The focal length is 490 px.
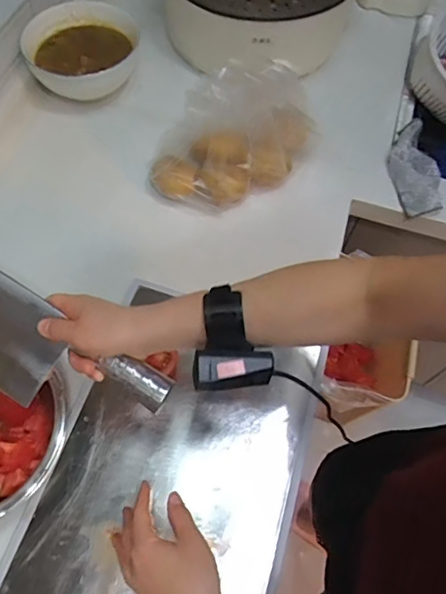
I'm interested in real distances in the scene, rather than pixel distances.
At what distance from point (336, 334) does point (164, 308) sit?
15.1 centimetres

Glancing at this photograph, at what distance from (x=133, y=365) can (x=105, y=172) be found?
0.470 meters

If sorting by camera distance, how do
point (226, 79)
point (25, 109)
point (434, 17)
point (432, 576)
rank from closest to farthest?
point (432, 576) → point (226, 79) → point (25, 109) → point (434, 17)

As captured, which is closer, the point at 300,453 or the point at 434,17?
the point at 300,453

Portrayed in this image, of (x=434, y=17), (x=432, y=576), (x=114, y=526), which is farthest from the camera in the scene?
(x=434, y=17)

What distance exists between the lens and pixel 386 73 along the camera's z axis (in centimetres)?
104.2

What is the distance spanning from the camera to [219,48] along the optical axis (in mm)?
788

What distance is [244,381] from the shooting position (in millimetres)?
437

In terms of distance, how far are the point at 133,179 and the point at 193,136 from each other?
0.607 ft

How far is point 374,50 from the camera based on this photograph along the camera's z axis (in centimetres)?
97.2

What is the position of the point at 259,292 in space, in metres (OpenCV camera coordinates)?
(0.031, -0.005, 0.440)

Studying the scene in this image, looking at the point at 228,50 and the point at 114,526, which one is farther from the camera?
the point at 228,50

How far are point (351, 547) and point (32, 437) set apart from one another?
1.164ft

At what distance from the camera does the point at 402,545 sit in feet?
1.386

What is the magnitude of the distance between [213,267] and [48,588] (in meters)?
0.523

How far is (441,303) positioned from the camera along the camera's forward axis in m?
0.378

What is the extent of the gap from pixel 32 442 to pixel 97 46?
2.136 feet

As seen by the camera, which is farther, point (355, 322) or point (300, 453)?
point (300, 453)

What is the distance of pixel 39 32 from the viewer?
2.517 ft

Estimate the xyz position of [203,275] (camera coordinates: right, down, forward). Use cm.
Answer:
(-3.7, -4.0, 87.7)

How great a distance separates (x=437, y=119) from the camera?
0.842 meters

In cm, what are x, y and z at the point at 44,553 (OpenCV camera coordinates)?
(-18.4, 26.2, 51.7)

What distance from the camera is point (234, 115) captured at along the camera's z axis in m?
0.630
